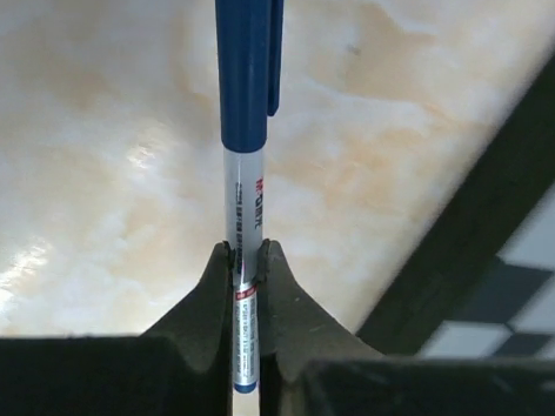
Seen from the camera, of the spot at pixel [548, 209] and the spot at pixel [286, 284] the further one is the spot at pixel [548, 209].
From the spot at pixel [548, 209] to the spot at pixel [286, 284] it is 4.6 inches.
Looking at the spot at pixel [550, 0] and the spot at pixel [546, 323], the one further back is the spot at pixel [546, 323].
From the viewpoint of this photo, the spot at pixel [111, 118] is 6.0 inches away.
